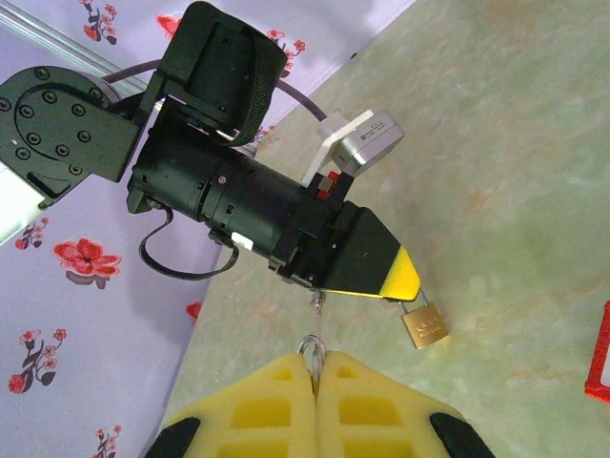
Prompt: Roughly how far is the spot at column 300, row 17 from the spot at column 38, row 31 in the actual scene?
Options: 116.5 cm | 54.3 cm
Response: 54.3 cm

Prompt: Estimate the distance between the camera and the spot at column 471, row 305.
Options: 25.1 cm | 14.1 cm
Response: 25.1 cm

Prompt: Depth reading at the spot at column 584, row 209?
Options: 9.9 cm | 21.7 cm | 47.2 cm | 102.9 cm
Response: 21.7 cm

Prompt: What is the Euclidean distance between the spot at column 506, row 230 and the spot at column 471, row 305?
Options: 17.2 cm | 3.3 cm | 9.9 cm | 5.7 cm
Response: 5.7 cm

